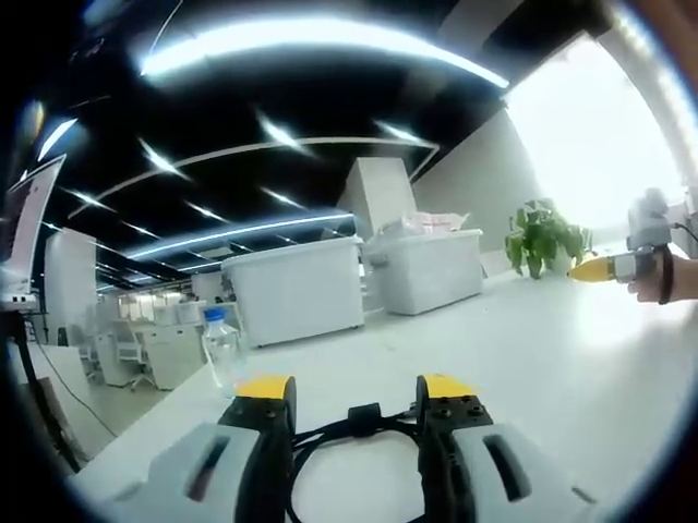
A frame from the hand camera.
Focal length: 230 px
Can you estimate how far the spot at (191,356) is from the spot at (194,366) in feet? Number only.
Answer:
0.4
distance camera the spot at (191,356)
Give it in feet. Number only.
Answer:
6.1
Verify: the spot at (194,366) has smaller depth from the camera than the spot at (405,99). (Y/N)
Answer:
Y
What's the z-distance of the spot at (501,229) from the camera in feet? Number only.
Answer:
8.2
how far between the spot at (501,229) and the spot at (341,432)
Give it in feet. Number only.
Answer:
10.0
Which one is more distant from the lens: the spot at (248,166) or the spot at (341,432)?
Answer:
spot at (248,166)
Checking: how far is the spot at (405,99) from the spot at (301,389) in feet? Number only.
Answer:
9.5
